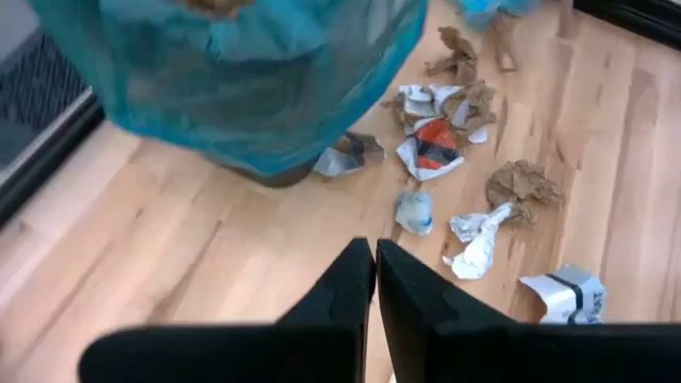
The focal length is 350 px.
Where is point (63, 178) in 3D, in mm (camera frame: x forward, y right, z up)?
(362, -297, 18)

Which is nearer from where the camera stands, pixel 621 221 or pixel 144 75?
pixel 144 75

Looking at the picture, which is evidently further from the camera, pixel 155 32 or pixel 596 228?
pixel 596 228

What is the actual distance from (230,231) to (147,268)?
0.281 feet

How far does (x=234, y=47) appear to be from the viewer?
0.511ft

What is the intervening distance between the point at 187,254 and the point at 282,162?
180 millimetres

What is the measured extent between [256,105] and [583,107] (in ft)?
1.603

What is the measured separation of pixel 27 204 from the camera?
1.140ft

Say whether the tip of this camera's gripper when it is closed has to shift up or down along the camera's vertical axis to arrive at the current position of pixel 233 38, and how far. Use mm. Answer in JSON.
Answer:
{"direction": "up", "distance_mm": 90}

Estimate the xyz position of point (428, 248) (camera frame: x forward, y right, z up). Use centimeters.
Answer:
(37.7, 9.3, -5.8)

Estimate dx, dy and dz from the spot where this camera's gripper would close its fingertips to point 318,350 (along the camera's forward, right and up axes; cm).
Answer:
(-7.4, -1.3, 0.3)

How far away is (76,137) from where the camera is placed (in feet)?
1.219

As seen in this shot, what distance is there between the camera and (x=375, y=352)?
332mm

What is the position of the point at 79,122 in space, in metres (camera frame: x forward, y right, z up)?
(0.373, -0.288, 0.079)

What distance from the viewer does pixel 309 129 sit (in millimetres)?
214

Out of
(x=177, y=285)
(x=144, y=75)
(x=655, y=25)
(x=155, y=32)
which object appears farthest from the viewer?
(x=655, y=25)

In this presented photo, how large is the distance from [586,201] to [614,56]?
0.270 meters

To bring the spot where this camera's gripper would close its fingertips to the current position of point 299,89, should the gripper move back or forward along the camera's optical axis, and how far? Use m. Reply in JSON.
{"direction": "forward", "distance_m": 0.070}

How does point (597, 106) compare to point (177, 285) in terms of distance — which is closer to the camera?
point (177, 285)

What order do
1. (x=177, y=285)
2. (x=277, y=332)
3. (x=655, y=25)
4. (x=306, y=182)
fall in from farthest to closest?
1. (x=655, y=25)
2. (x=306, y=182)
3. (x=177, y=285)
4. (x=277, y=332)

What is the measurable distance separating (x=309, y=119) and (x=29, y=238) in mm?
329

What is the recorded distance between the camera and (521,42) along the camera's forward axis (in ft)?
1.678

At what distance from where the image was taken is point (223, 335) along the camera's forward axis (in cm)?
3.5

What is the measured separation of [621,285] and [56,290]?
23.17 inches

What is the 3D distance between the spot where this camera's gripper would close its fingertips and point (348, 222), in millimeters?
269

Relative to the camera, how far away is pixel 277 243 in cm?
36.1

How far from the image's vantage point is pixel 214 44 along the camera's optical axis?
15.5 centimetres
